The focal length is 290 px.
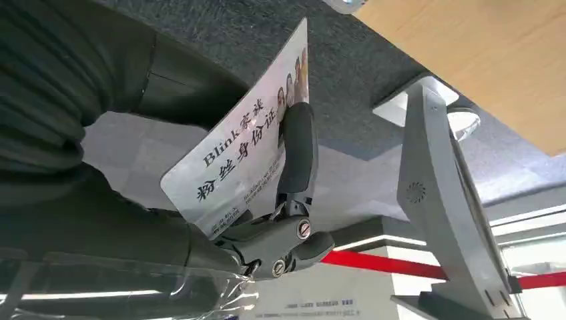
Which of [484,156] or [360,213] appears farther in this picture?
[360,213]

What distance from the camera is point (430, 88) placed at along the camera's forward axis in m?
1.392

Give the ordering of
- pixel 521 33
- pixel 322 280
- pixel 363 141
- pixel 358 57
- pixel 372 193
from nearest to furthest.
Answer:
pixel 521 33 → pixel 358 57 → pixel 363 141 → pixel 372 193 → pixel 322 280

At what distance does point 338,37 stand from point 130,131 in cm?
130.2

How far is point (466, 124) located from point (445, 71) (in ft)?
5.312

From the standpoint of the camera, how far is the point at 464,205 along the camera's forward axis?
1.181m

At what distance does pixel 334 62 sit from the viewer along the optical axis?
1250mm

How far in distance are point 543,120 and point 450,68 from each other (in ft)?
0.624

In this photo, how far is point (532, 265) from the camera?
307.1 cm

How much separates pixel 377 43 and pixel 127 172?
1914 millimetres

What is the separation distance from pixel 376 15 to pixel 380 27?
1.5 cm

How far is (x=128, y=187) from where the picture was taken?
92.81 inches

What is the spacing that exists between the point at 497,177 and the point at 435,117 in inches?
57.65

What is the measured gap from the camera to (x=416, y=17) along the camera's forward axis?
236 millimetres

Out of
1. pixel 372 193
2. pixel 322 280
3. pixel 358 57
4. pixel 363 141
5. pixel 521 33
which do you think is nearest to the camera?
pixel 521 33

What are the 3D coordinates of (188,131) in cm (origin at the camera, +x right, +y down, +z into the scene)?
(-57.5, -18.4, 174.7)

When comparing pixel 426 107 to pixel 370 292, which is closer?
pixel 426 107

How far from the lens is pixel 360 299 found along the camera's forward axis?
302.0 centimetres

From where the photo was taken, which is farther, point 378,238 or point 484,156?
point 378,238

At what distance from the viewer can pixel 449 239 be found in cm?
103.9

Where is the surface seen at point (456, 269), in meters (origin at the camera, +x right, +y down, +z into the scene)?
(0.603, 0.376, 0.996)

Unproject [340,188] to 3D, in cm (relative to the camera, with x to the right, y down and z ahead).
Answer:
(47.5, 22.2, 243.2)

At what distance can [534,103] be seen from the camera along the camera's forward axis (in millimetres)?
339
